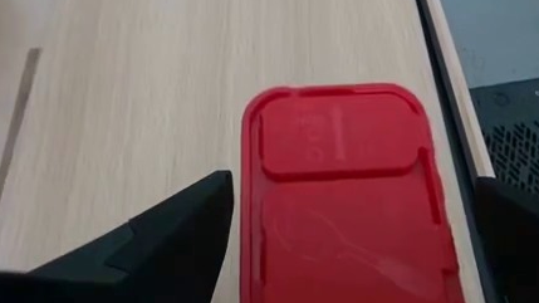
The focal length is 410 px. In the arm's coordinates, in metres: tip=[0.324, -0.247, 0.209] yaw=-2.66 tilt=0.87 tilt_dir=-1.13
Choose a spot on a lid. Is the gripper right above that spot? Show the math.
Lid: pixel (349, 282)
Where the gripper would land: (356, 192)
Offset right in the image ≈ -0.005 m
Offset up in the image ≈ -0.025 m
Image right, in the arm's axes = (cos(yaw), sin(yaw)) = (cos(-2.66), sin(-2.66)) = (-0.886, -0.463)
Image up, in the arm's axes = (-sin(yaw), cos(yaw)) = (0.463, -0.886)
Move = offset right × image right + offset up × image up = -0.005 × (-0.886, -0.463) + (-0.025) × (0.463, -0.886) = (-0.007, 0.024) m
New position = tip + move = (0.324, -0.247) + (-0.007, 0.024) = (0.317, -0.223) m
Length of the move = √((-0.007)² + 0.024²) = 0.025 m
Lined up (within 0.02 m)? 0.025 ≥ 0.02, so no
